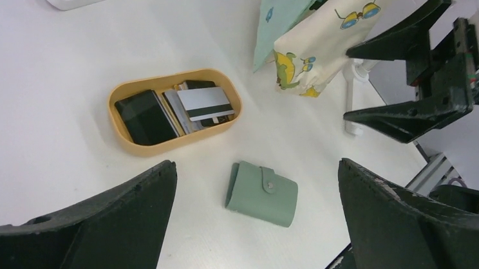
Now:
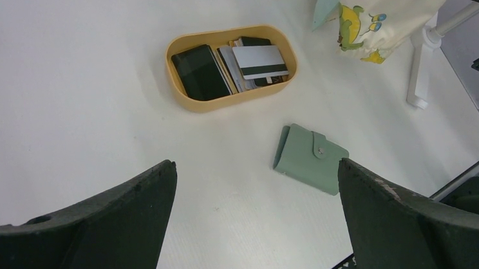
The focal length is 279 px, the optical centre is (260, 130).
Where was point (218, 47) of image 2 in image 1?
[163, 91]
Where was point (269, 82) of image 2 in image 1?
[215, 122]
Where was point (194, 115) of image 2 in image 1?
[140, 160]
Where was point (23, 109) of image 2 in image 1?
out of view
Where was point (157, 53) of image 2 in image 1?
[99, 101]
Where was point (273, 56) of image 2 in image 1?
[219, 97]
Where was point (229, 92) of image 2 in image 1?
[176, 135]
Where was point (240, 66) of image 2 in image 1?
[186, 109]
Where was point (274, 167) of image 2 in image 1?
[226, 206]
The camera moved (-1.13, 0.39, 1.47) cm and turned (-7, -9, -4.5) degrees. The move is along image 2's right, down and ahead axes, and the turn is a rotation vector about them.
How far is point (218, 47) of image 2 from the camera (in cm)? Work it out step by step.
Match in image 1: (163, 91)
Lens distortion: small
Corrected for the turn = (163, 91) rotated by (7, 9, 4.5) degrees = (213, 52)
Parallax in x = 213 - 218 = -5 px, too small to triangulate
Estimated depth ≈ 41.2 cm
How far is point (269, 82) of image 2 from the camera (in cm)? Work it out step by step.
Match in image 1: (215, 122)
Lens distortion: small
Corrected for the turn = (215, 122) rotated by (7, 9, 4.5) degrees = (261, 86)
Parallax in x = 261 - 269 = -8 px, too small to triangulate
Estimated depth ≈ 41.5 cm
